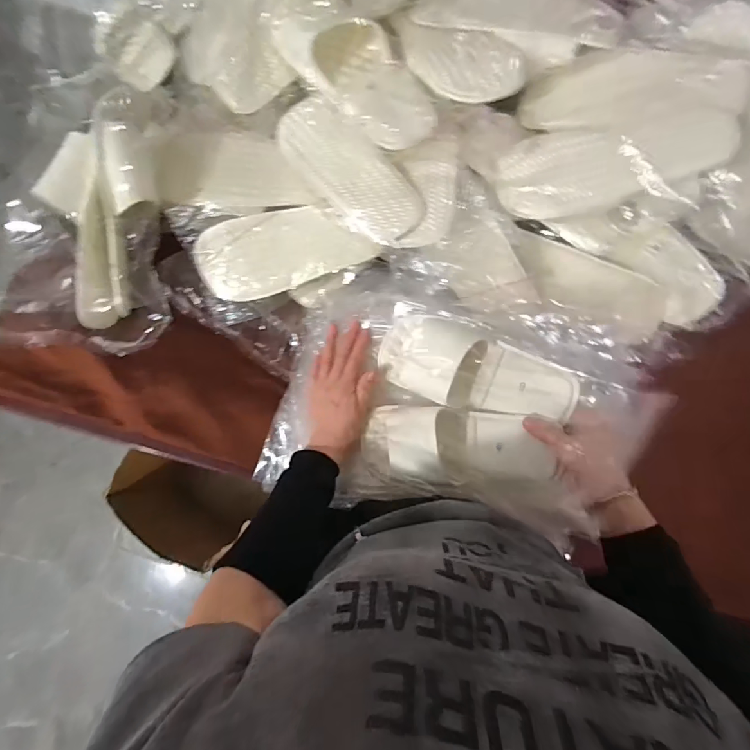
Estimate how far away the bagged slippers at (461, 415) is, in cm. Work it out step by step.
Edge pixels: (296, 360), (634, 462)
Real size parallel to the image plane ~ 43.5 cm
Apparent size = sqrt((634 - 296)**2 + (462 - 360)**2) = 353 px
Focal length ~ 430 px
Distance = focal length * real size / apparent size = 430 * 43.5 / 353 = 53.0 cm
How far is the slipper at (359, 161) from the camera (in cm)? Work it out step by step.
Edge pixels: (288, 110), (409, 232)
Real size parallel to the image plane ~ 20.6 cm
Apparent size = sqrt((409 - 288)**2 + (232 - 110)**2) = 172 px
Distance = focal length * real size / apparent size = 430 * 20.6 / 172 = 51.5 cm
